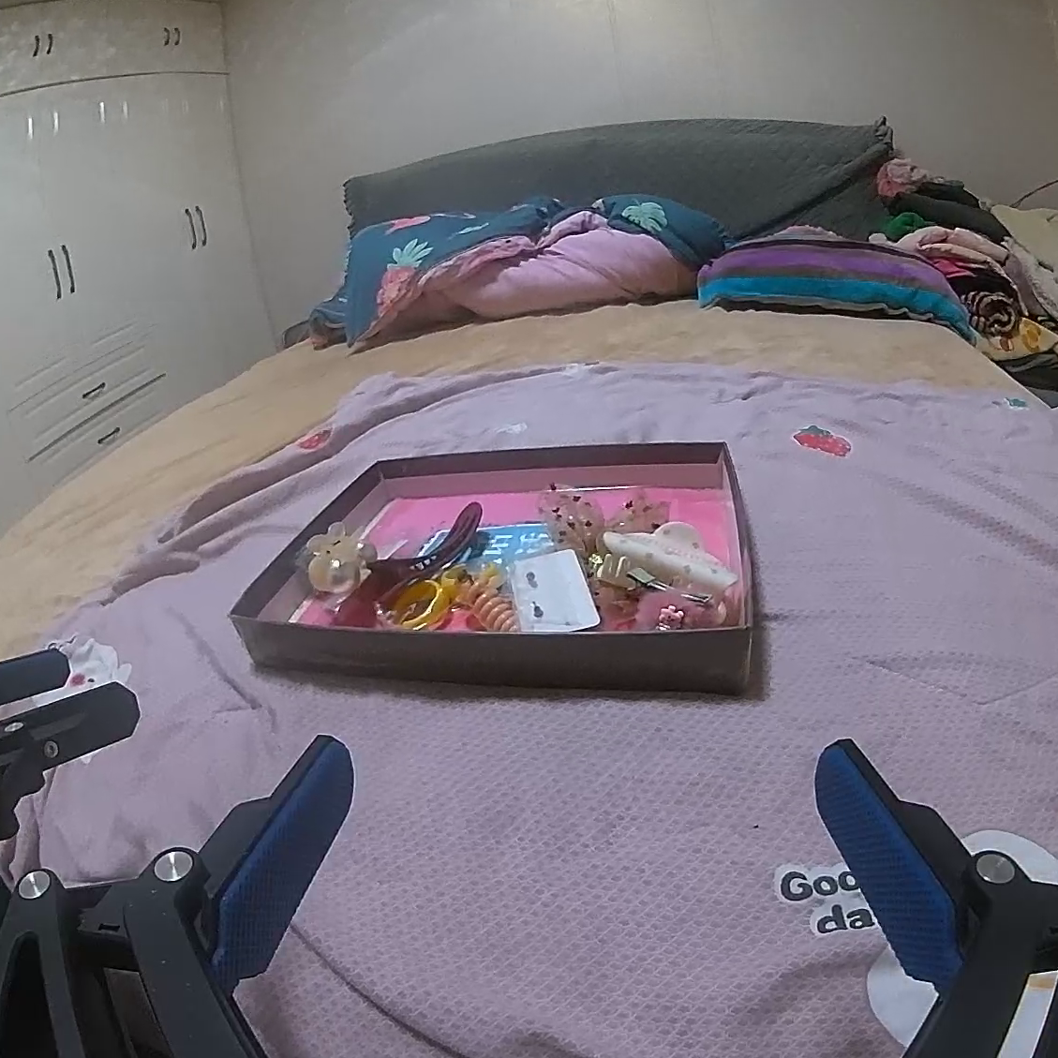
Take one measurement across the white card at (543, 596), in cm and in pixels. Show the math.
Real size ≈ 4.1 cm
Edge pixels: (514, 603), (588, 586)
Size in pixels = √((588 - 514)² + (603 - 586)²) = 76 px
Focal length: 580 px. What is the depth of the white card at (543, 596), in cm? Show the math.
Distance from the camera = focal length × real size / size in pixels = 580 × 4.1 / 76 = 31.3 cm
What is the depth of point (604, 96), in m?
1.649
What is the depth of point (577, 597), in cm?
30.6
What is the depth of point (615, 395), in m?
0.638
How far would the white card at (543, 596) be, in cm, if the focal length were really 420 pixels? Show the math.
Distance from the camera = focal length × real size / size in pixels = 420 × 4.1 / 76 = 22.7 cm
